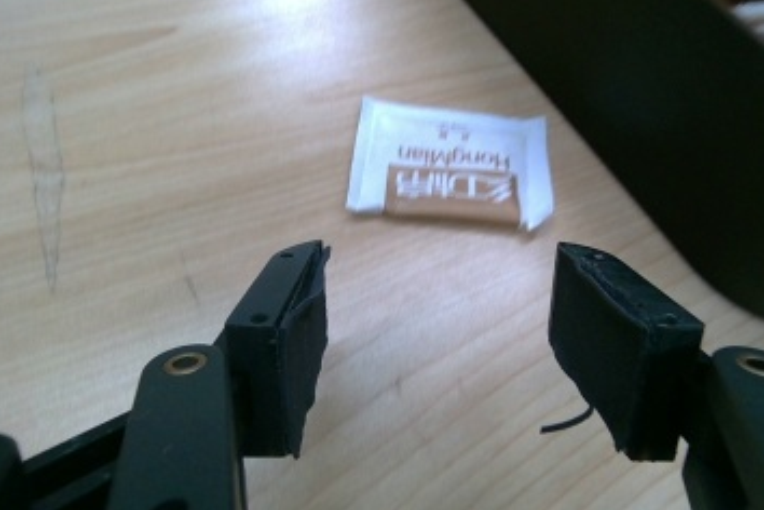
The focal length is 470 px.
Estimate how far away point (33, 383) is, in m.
0.120
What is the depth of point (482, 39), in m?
0.196
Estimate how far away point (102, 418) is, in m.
0.118
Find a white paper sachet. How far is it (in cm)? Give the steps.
Position in the image: (445, 163)
Edges: (354, 154), (549, 176)
Apparent size = √((549 − 354)² + (176 − 154)²) = 196 px
True size ≈ 6.8 cm
Depth = focal length × true size ÷ apparent size = 470 × 6.8 ÷ 196 = 16.3 cm
